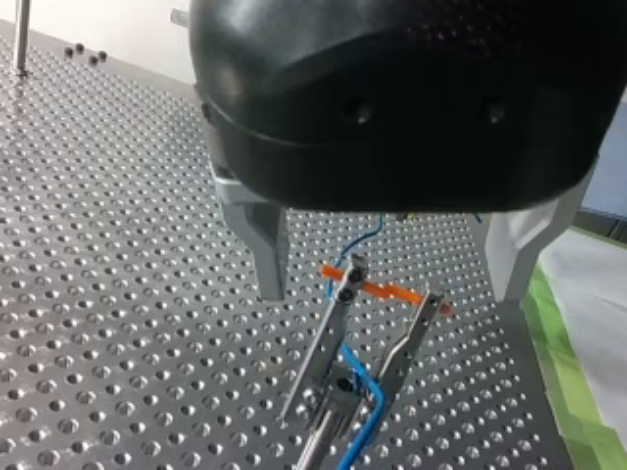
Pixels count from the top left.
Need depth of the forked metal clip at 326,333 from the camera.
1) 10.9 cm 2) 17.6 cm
2)
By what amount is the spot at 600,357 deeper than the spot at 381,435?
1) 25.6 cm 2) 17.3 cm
2)
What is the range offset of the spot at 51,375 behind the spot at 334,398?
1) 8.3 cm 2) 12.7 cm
2)
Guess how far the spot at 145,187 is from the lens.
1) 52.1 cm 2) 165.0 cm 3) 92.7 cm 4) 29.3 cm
1)
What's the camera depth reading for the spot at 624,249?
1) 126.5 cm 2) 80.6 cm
2)
